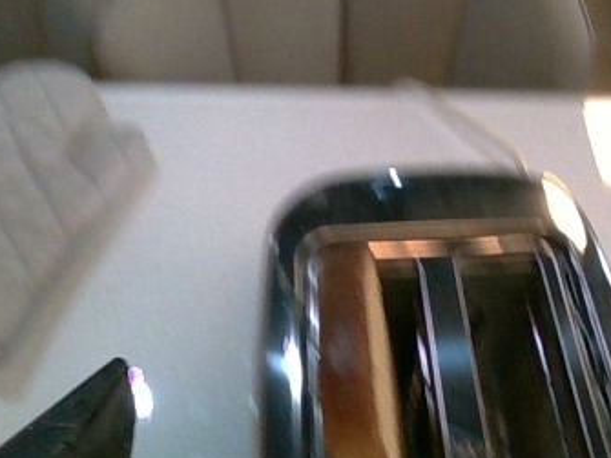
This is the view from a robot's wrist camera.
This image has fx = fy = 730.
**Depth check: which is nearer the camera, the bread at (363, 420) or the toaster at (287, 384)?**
bread

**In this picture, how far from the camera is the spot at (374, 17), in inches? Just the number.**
31.7

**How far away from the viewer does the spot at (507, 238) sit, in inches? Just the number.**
12.7

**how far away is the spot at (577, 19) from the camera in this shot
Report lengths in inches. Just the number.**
27.6

